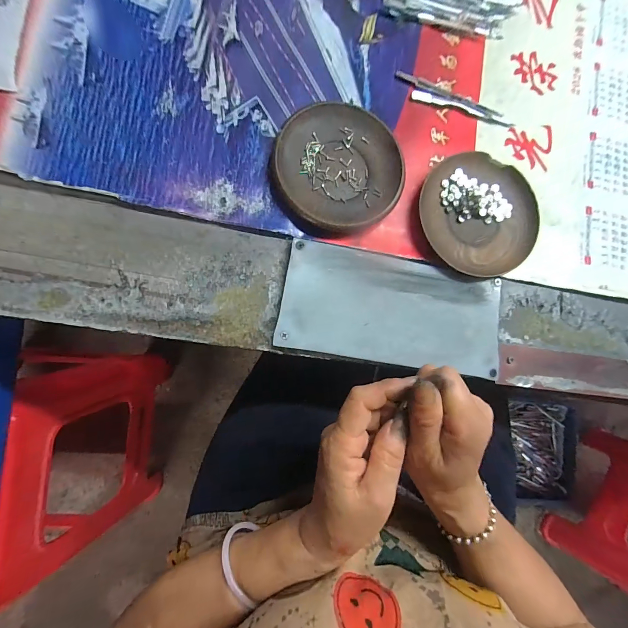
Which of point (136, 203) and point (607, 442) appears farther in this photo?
point (607, 442)

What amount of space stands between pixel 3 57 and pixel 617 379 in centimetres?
60.9

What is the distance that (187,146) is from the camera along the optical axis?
291mm

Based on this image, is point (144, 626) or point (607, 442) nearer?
point (144, 626)

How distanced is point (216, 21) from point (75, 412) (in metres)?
0.626

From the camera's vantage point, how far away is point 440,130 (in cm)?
32.7

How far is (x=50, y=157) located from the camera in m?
0.272

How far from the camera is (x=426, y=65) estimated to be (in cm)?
33.5

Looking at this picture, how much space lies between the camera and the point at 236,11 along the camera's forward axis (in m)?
0.313

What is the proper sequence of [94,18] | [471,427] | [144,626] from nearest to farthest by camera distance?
1. [471,427]
2. [144,626]
3. [94,18]

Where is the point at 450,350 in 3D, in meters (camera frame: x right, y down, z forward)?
(0.121, 0.033, 0.288)

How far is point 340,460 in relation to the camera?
21.5 cm

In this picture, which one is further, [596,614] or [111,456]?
[596,614]

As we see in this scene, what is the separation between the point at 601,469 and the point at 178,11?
1386 millimetres

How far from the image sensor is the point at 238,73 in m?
0.305

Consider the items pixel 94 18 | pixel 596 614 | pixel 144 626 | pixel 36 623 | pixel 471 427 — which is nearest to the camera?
pixel 471 427

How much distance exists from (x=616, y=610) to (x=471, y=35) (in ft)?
5.502

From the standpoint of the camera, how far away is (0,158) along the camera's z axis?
0.263m

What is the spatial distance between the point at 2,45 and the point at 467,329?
45.1 cm

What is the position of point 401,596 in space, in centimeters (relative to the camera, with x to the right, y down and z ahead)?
(6.2, 19.9, 22.0)

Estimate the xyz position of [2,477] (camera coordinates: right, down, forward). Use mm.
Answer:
(-370, 196, 384)

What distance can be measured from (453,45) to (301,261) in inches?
10.98

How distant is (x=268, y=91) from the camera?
30.7 centimetres
